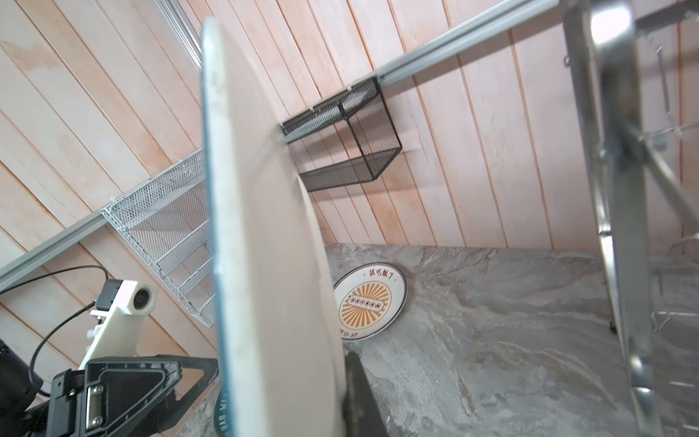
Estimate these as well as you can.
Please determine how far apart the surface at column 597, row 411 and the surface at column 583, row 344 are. 7.7cm
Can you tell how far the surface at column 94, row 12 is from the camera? 54.0cm
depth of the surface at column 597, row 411 33.2cm
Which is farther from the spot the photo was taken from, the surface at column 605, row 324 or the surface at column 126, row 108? the surface at column 126, row 108
